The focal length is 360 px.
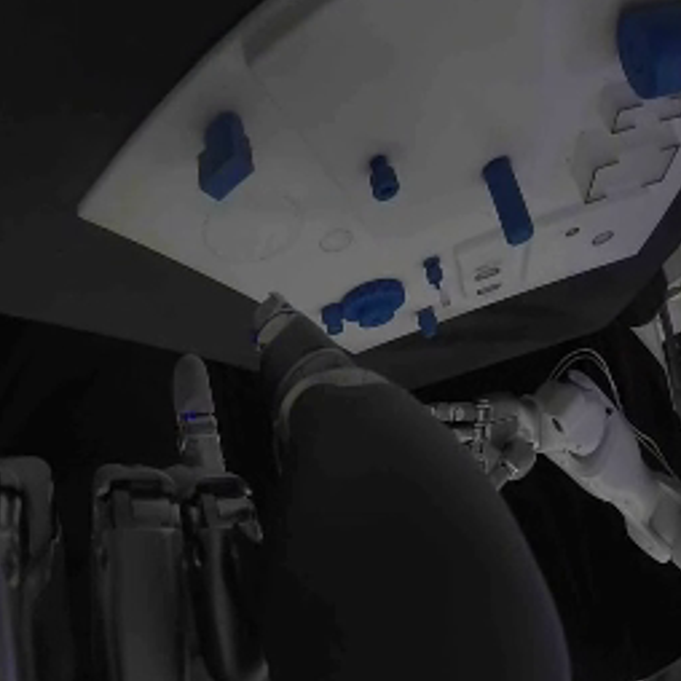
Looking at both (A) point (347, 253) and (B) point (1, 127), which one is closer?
(B) point (1, 127)

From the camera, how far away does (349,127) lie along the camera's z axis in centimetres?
16.0

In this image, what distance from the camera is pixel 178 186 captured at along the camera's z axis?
177mm

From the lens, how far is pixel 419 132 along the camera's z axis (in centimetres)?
17.0

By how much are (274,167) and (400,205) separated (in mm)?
78

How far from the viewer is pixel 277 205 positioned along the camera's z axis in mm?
215

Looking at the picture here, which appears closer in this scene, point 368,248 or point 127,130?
point 127,130

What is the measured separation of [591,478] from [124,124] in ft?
2.08

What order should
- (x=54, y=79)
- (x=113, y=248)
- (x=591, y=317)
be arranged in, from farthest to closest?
(x=591, y=317) → (x=113, y=248) → (x=54, y=79)

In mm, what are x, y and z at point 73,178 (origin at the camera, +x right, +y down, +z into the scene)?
(-132, -75, 149)

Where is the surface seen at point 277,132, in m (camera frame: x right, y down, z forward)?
(-0.028, -0.082, 0.168)

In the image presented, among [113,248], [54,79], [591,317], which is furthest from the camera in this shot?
[591,317]

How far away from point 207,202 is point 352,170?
82 millimetres

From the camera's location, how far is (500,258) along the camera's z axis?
319 mm

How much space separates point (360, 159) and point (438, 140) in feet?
0.13

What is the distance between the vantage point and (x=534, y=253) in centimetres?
32.0

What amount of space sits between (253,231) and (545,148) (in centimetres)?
19.5

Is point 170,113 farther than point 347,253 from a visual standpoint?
No

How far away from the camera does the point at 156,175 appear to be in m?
0.17

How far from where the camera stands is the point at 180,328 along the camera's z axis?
0.33 metres

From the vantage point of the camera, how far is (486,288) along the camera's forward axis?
14.93 inches

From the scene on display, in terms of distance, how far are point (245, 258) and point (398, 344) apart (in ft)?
1.07

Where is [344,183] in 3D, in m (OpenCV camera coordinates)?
(0.004, -0.067, 0.192)
